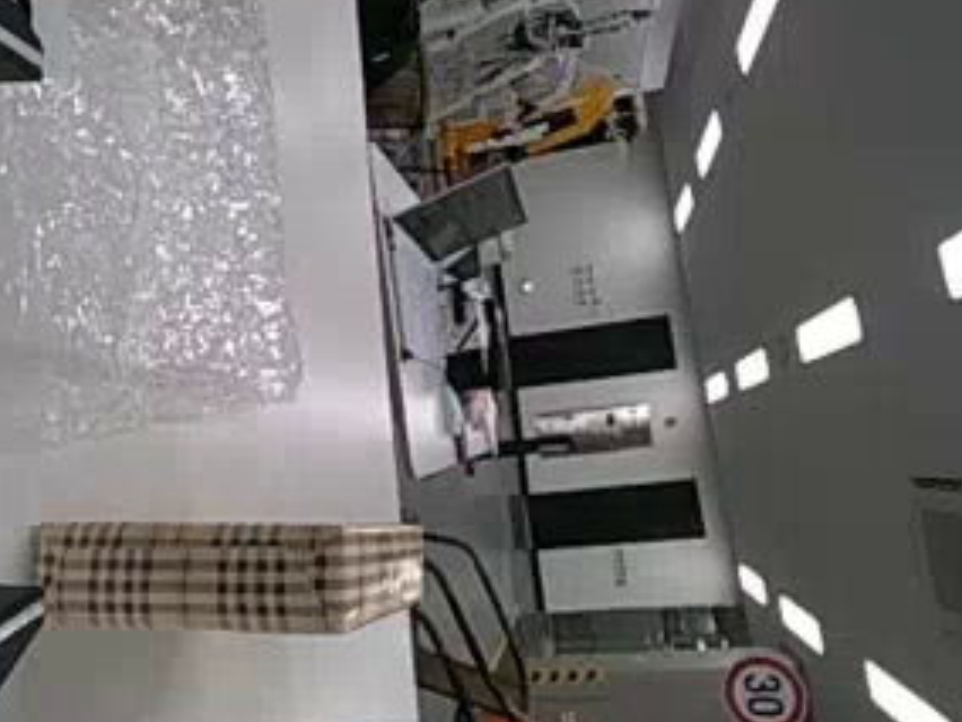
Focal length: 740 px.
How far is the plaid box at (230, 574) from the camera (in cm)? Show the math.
Real size ≈ 3.0 cm
Opposite edges: (230, 523), (230, 632)
Size in the image = 632 - 523 = 109 px
Distance from the camera = focal length · real size / size in the image = 740 · 3.0 / 109 = 20.4 cm
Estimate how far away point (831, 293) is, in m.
4.926
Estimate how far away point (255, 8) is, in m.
0.434
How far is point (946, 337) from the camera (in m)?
3.484
